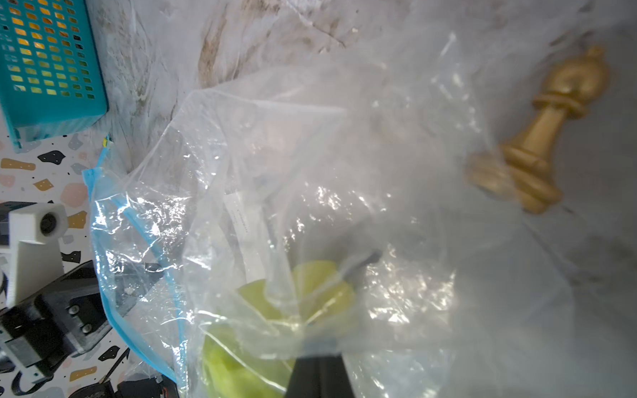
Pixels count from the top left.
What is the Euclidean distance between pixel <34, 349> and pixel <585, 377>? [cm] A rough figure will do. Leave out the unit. 36
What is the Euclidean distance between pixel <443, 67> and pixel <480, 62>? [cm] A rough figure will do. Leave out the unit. 1
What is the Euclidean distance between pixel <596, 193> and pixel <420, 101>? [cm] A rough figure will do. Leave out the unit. 6
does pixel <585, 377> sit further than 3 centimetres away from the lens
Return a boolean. true
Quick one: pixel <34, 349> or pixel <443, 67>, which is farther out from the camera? pixel <34, 349>
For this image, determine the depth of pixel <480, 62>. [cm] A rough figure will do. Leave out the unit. 8
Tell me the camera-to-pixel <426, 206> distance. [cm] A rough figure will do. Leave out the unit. 10
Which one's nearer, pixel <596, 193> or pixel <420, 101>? pixel <596, 193>
